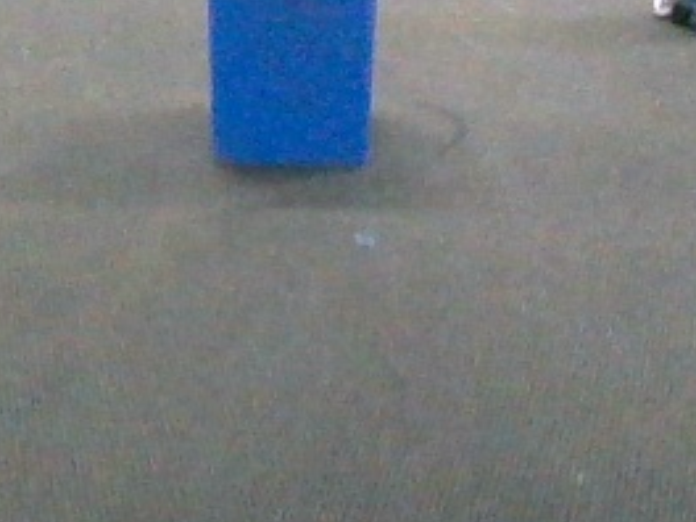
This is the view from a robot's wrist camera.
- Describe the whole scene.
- A plain grey-brown floor that looks like carpet fills most of the blurry view. A bright blue, straight-sided object stands near the top with its upper part cut off, and a small pale speck lies on the floor in front of it. Part of a black and silvery object shows in the top right corner.
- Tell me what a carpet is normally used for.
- A carpet is normally used to cover a floor and make it softer to walk on.
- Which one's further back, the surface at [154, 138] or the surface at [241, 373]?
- the surface at [154, 138]
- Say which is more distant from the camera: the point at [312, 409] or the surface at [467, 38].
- the surface at [467, 38]
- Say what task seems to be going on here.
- No clear task can be made out, as the photo only shows the floor and a few partly visible objects.
